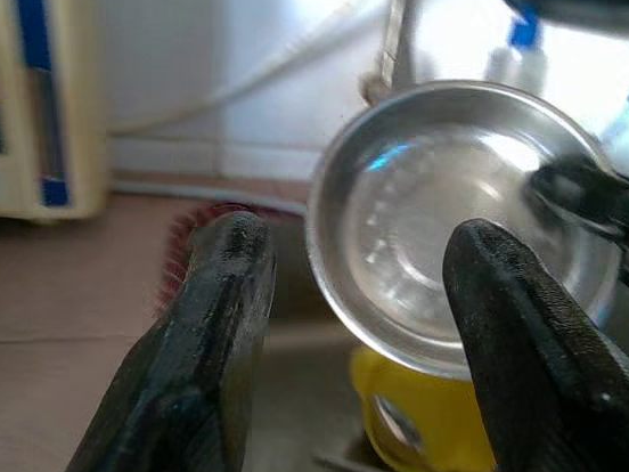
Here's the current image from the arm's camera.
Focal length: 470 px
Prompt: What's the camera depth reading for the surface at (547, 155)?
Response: 253 millimeters

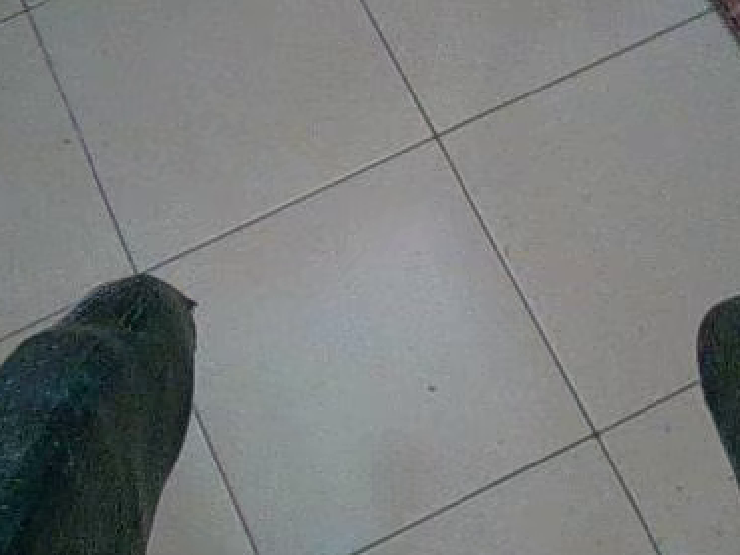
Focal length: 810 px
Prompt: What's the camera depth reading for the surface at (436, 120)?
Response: 746 millimeters

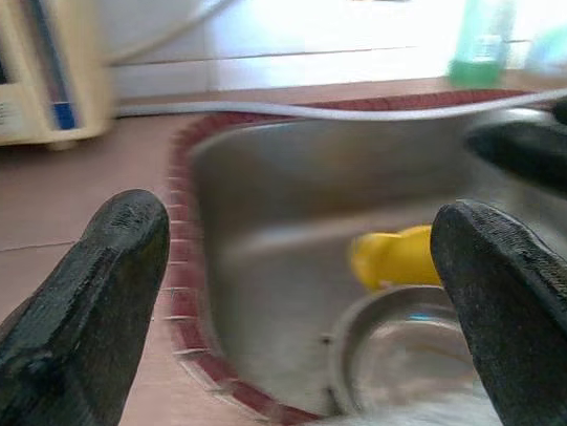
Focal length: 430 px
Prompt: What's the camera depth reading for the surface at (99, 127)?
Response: 314 millimeters

